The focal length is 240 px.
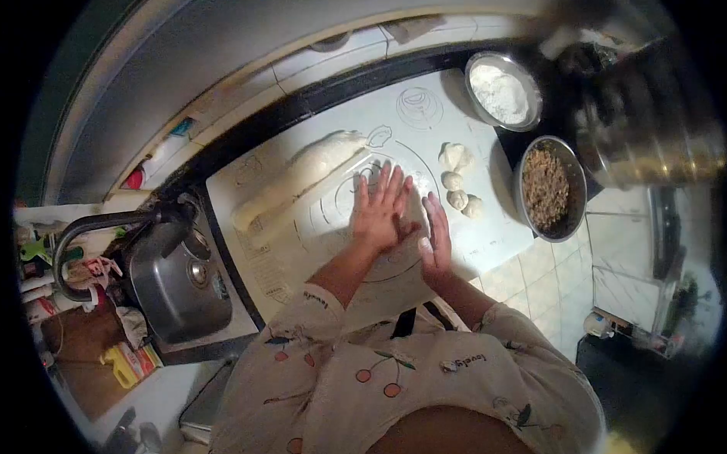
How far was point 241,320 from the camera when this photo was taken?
0.479m

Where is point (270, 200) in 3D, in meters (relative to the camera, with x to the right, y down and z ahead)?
(-0.190, -0.052, 0.452)

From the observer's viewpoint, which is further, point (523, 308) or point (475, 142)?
point (523, 308)

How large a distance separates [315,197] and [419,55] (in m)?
0.356

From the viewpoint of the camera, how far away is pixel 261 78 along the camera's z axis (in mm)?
317

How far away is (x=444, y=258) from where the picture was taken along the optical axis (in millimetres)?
350

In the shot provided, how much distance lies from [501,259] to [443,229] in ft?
0.722

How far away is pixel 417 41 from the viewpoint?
0.323 m

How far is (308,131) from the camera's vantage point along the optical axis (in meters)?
0.444

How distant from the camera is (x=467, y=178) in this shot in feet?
1.448

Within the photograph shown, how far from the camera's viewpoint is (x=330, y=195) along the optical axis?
45.6 centimetres

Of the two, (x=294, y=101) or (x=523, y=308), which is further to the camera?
(x=523, y=308)

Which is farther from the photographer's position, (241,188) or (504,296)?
(504,296)

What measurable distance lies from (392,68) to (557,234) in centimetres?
49.9

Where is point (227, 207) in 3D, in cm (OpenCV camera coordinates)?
(-29.9, -4.2, 45.7)

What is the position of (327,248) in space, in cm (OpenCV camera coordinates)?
(-7.2, 4.2, 46.6)

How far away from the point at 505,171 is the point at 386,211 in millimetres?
283

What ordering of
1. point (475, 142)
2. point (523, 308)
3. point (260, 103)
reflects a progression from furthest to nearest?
point (523, 308) > point (475, 142) > point (260, 103)

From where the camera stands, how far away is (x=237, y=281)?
47.8 cm

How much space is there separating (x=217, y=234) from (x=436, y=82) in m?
0.597

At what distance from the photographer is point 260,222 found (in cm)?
45.8

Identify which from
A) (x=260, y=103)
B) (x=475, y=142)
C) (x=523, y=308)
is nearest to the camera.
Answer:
(x=260, y=103)

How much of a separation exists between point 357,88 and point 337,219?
0.269 meters
